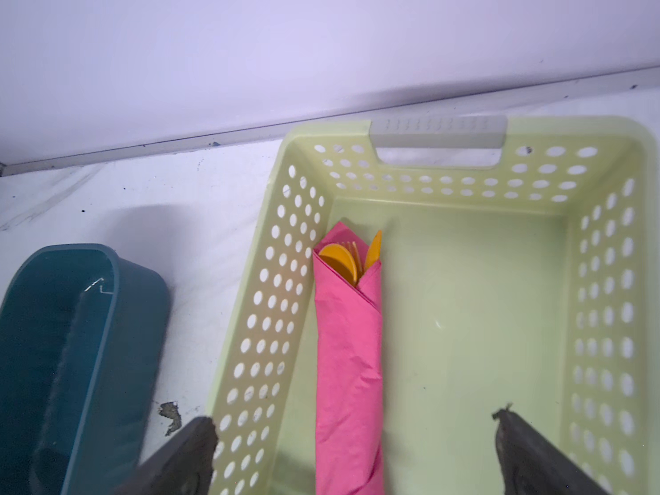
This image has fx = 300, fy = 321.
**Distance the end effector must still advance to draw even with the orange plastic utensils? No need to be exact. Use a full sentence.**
Projected onto the approach axis, the distance from the fingertips to the orange plastic utensils comes to 15 cm.

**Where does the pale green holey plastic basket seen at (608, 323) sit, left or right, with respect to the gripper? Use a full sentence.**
Compared with the jaws, the pale green holey plastic basket is off to the right.

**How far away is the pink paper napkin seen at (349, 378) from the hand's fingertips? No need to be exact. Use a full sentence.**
The distance separating the pink paper napkin from the fingertips is 12 cm.

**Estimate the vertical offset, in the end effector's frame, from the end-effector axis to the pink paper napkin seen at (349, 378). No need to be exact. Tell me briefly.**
The gripper should go 8 cm down.

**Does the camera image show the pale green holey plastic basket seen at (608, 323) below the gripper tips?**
No.

